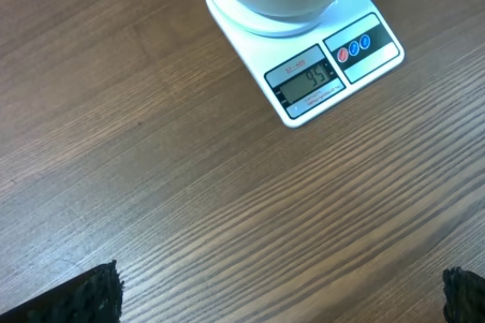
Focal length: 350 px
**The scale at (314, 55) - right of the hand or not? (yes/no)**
Yes.

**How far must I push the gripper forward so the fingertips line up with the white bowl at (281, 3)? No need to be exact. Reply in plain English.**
Measured along the approach axis, the fingertips are short of the white bowl at (281, 3) by 10 in.

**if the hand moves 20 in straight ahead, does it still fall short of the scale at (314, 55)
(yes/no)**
No.

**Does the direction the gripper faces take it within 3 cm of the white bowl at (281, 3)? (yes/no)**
No.

